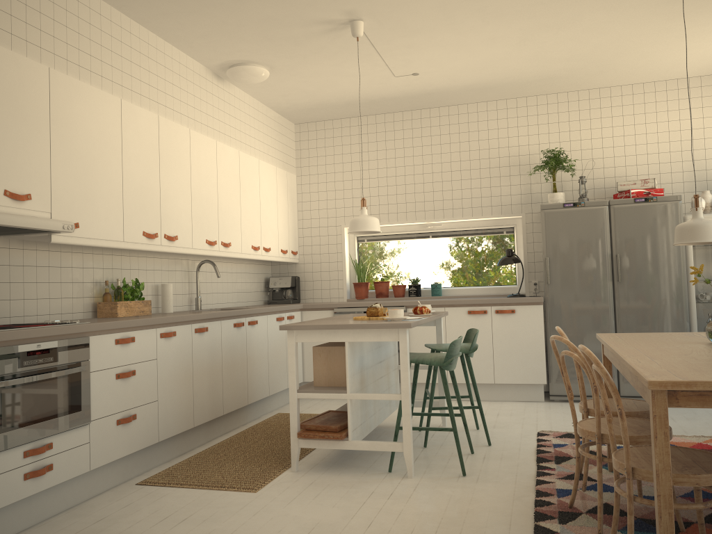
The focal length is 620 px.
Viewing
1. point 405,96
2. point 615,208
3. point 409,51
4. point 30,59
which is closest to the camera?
point 30,59

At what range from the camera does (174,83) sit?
4542 mm

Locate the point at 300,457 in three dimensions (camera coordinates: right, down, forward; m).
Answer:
(-0.35, 1.24, 3.93)

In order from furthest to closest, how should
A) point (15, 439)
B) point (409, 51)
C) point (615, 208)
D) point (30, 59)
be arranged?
point (615, 208), point (409, 51), point (30, 59), point (15, 439)

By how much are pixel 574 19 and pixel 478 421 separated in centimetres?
304

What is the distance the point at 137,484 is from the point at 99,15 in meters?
2.80

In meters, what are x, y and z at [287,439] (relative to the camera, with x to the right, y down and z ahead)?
(-0.49, 1.26, 4.37)

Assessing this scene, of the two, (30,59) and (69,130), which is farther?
(69,130)

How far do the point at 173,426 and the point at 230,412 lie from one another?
857 mm

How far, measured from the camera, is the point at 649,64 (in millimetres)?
5291

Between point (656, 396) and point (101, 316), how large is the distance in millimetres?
3356

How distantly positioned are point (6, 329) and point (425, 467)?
2340 millimetres

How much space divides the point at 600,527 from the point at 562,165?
382cm

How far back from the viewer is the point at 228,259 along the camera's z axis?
19.3ft

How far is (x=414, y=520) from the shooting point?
2.81 meters

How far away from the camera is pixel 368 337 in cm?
353

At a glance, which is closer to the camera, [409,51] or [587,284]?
[409,51]

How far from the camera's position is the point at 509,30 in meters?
4.48

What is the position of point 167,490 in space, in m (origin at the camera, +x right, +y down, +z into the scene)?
(-1.03, 1.25, 3.37)

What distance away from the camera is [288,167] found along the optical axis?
6.58 meters

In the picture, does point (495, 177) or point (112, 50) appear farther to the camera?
point (495, 177)

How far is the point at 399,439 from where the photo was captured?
433cm

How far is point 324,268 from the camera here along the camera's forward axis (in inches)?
261
